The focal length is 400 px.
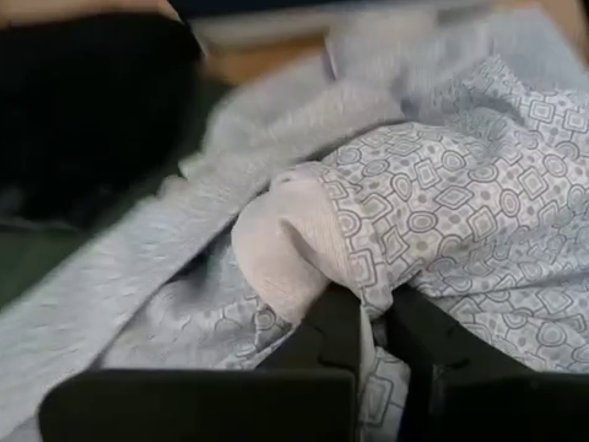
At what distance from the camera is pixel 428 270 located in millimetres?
103

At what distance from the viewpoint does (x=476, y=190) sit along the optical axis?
0.103 meters

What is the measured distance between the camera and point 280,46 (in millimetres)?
289

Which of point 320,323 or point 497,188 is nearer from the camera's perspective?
point 320,323

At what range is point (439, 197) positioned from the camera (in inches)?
4.03

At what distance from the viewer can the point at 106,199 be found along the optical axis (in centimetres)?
24.0

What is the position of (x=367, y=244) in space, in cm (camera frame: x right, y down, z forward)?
(1.7, 0.5, 9.0)

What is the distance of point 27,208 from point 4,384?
0.344ft

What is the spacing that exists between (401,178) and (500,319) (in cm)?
4.5

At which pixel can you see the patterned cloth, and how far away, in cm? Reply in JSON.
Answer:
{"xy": [500, 210], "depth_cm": 10.1}

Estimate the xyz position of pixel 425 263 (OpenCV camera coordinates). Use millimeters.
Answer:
(33, 11, 97)

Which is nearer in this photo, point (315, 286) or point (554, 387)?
point (554, 387)

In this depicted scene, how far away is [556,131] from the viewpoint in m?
0.121

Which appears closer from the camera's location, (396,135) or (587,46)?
(396,135)

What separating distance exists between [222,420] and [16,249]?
0.269 meters

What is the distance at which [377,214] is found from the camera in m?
0.099

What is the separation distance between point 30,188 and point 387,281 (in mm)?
229

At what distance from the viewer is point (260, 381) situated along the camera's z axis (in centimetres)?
3.5
